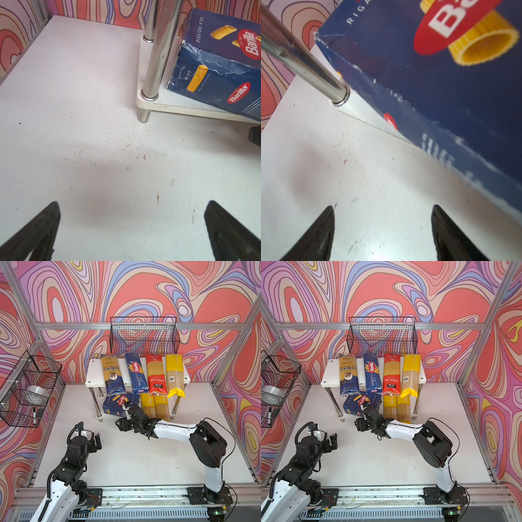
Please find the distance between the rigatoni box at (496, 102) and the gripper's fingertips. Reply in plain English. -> 0.085 metres from the fingertips.
